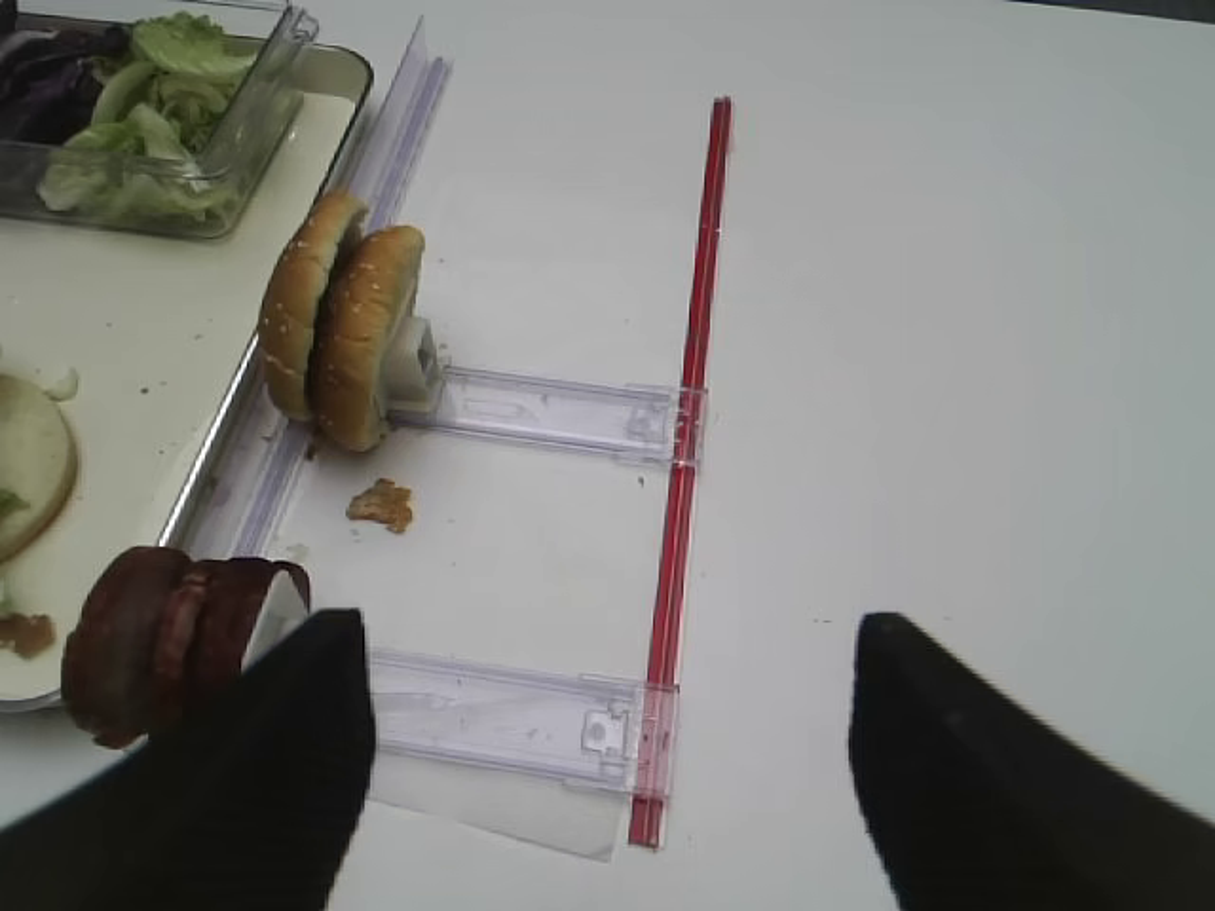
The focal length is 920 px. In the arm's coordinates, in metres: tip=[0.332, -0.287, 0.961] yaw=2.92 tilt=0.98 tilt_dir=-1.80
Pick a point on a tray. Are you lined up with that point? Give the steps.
Tray: pixel (149, 317)
Where the gripper would land if lowered vertically: (596, 910)
Offset right in the picture: about -0.204 m
Offset up in the picture: about 0.238 m
Picture right, in the arm's axes = (cos(yaw), sin(yaw)) = (cos(2.92), sin(2.92)) = (-0.976, 0.220)
Picture up, in the arm's axes = (-sin(yaw), cos(yaw)) = (-0.220, -0.976)
Move = offset right * picture right + offset up * picture up = -0.204 * (-0.976, 0.220) + 0.238 * (-0.220, -0.976) = (0.147, -0.277) m
Goal = tip + move = (0.332, -0.287) + (0.147, -0.277) = (0.479, -0.564) m
Length of the move = sqrt(0.147^2 + (-0.277)^2) = 0.314 m
Lined up (within 0.02 m)? 0.314 >= 0.02, so no
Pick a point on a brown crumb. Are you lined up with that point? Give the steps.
Brown crumb: pixel (382, 503)
Where the gripper would land if lowered vertically: (596, 910)
Offset right in the picture: about -0.088 m
Offset up in the picture: about 0.145 m
Picture right, in the arm's axes = (cos(yaw), sin(yaw)) = (cos(2.92), sin(2.92)) = (-0.976, 0.220)
Picture up, in the arm's axes = (-sin(yaw), cos(yaw)) = (-0.220, -0.976)
Move = offset right * picture right + offset up * picture up = -0.088 * (-0.976, 0.220) + 0.145 * (-0.220, -0.976) = (0.054, -0.161) m
Goal = tip + move = (0.332, -0.287) + (0.054, -0.161) = (0.386, -0.448) m
Length of the move = sqrt(0.054^2 + (-0.161)^2) = 0.170 m
Lined up (within 0.02 m)? 0.170 >= 0.02, so no
